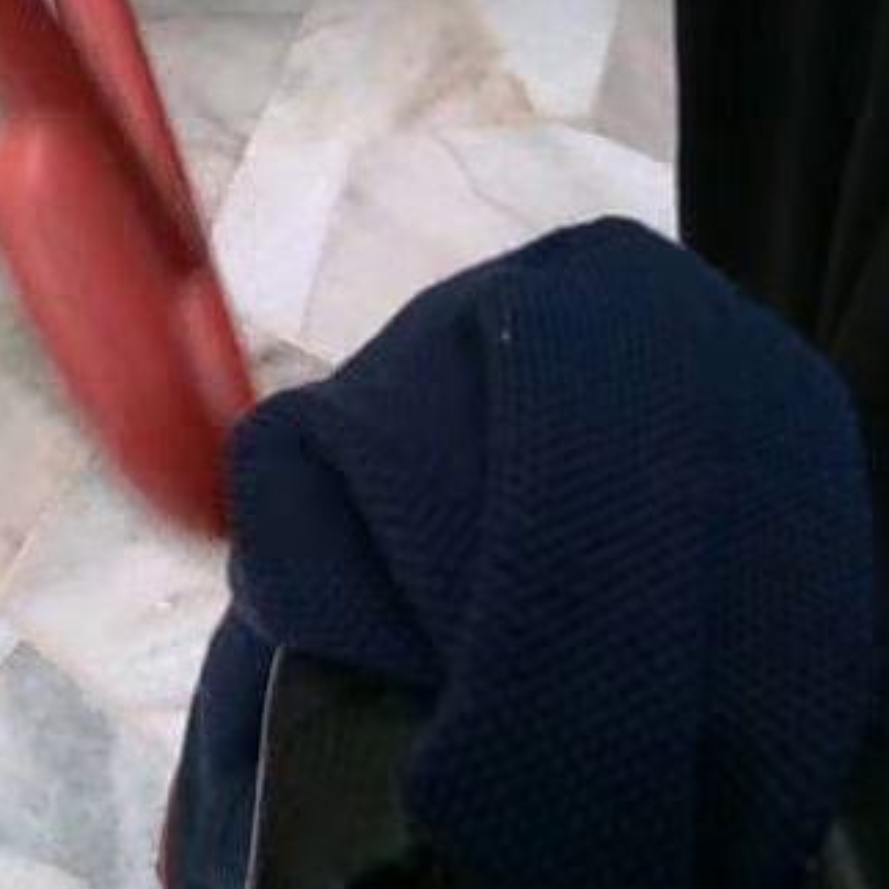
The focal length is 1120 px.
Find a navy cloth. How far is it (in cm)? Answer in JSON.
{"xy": [573, 510], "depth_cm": 5.6}
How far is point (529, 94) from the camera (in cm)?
101.3
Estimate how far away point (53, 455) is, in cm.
93.1
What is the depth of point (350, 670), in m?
0.064
